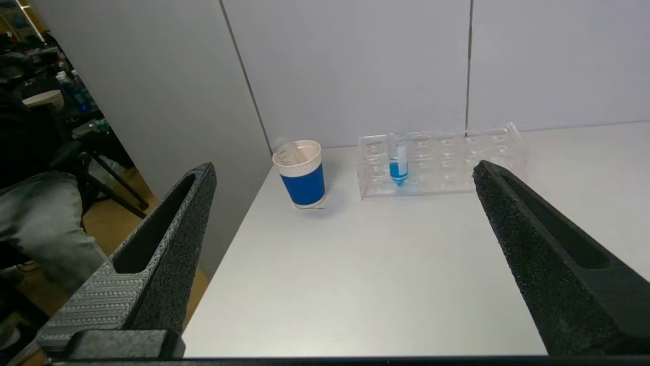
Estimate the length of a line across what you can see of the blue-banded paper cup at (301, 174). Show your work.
Real size ≈ 6.7 cm
Endpoints: (284, 183), (321, 165)
Apparent size = √((321 − 284)² + (183 − 165)²) = 41 px
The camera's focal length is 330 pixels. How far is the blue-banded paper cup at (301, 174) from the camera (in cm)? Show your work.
Depth = focal length × real size ÷ apparent size = 330 × 6.7 ÷ 41 = 53.9 cm
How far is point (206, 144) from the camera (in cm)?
81.7
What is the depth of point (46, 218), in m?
1.119
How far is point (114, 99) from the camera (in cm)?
78.8
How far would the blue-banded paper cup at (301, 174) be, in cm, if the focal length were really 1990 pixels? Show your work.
Depth = focal length × real size ÷ apparent size = 1990 × 6.7 ÷ 41 = 325.2 cm
